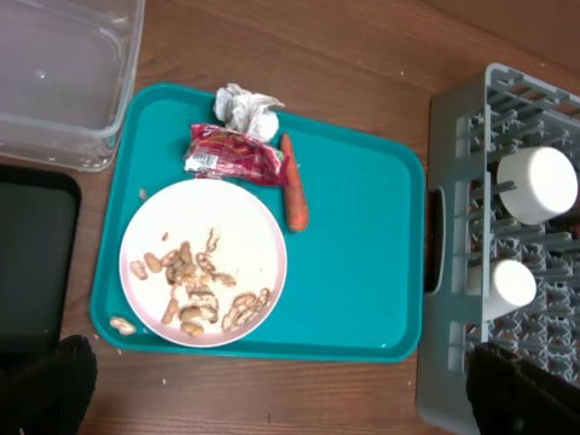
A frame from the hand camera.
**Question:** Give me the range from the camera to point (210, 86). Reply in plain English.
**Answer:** 19.6 inches from the camera.

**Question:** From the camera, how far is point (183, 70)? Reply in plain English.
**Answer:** Around 19.2 inches.

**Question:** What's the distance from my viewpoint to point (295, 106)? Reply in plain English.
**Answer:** It's 21.2 inches away.

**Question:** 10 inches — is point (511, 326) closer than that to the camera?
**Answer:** no

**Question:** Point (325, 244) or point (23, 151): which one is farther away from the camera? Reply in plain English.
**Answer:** Point (325, 244) is deeper.

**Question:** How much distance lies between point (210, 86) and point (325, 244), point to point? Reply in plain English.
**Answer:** Looks like 9.9 inches.

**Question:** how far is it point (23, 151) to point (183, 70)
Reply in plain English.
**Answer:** Looks like 8.1 inches.

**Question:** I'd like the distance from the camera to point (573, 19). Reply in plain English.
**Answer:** It's roughly 25.9 inches from the lens.

